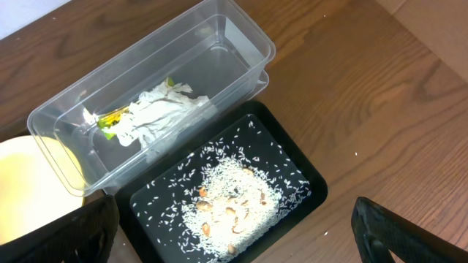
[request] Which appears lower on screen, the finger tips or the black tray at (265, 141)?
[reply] the finger tips
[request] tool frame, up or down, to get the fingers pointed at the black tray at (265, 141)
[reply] down
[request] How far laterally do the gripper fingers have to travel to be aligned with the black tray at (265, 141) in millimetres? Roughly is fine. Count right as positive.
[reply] 55
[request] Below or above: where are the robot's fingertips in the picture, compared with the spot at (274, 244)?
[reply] above
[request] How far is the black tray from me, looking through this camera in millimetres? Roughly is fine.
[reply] 400
